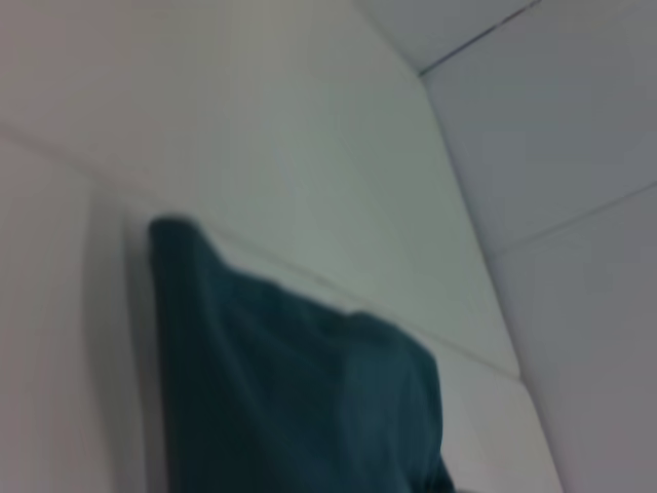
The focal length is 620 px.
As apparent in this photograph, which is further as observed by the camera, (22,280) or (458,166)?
(458,166)

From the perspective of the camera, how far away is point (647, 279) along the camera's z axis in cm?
82.3

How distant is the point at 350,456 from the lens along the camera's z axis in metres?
0.31

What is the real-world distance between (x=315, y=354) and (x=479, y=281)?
59.4 cm

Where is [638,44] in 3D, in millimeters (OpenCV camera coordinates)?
(457, -299, 913)

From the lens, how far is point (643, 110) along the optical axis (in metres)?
0.89

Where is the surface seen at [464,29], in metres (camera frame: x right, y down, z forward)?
(0.243, -0.379, 1.076)

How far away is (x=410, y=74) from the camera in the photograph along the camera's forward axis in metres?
1.09

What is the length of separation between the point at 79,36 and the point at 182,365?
0.22 metres

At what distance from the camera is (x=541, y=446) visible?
2.608 ft

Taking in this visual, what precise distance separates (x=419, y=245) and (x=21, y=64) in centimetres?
49.6

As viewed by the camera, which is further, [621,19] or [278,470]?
[621,19]

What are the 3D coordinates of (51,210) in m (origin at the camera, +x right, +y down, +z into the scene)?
(-0.132, -0.020, 0.309)

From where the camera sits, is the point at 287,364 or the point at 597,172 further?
the point at 597,172

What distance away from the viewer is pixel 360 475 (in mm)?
310

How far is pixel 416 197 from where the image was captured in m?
0.81

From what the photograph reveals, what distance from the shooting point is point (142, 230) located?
35.6 cm

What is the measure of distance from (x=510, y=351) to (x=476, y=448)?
0.28 metres

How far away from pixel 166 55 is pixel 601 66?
0.73 m

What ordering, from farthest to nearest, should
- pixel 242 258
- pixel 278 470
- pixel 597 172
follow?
pixel 597 172
pixel 242 258
pixel 278 470

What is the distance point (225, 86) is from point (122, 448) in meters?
0.32

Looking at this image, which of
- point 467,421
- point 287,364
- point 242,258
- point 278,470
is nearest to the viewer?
point 278,470

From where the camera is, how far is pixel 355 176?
0.67 meters
